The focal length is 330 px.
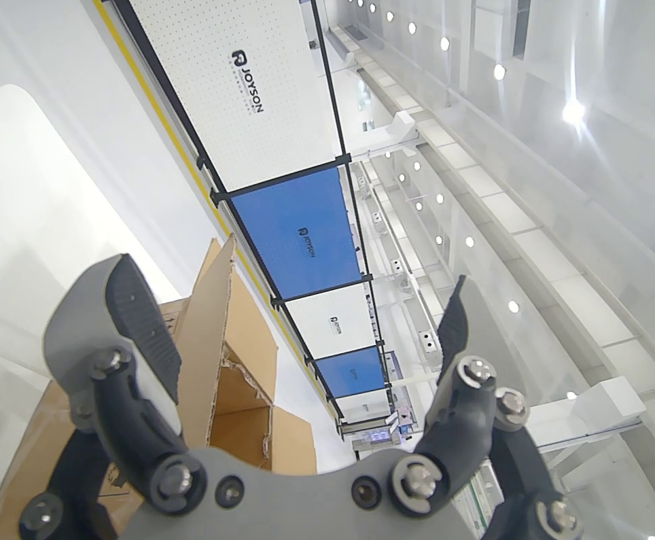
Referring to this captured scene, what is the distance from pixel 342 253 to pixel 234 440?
273.6 centimetres

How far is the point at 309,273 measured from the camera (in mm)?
3386

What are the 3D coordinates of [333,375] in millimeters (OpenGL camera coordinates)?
(97, -1574, -4896)

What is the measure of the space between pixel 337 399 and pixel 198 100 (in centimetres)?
492.2

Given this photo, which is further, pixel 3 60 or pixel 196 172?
pixel 196 172

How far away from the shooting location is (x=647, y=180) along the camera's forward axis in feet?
19.017

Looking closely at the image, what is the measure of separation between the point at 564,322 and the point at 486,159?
4.800m

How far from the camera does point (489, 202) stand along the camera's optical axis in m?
8.701

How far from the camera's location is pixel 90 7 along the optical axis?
57.38 inches

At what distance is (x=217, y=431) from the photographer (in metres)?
0.599

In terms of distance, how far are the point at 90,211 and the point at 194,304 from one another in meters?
0.269

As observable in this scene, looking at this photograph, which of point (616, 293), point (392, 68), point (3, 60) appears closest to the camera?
point (3, 60)

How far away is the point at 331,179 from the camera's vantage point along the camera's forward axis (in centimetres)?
267.2

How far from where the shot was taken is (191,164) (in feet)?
7.703

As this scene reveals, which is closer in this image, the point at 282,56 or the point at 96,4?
the point at 96,4

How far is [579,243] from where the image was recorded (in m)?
7.416

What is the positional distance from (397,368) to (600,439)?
4270mm

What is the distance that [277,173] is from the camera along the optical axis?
256.3 cm

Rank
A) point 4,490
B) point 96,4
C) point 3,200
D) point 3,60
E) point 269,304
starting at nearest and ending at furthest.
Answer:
point 4,490
point 3,200
point 3,60
point 96,4
point 269,304

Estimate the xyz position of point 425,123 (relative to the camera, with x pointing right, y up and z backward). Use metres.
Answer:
(3.129, 4.736, -10.566)

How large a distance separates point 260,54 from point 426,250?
28.901 ft

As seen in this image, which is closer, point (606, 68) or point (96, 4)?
point (96, 4)

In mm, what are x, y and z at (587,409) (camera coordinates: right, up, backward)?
(4916, -2647, -6283)
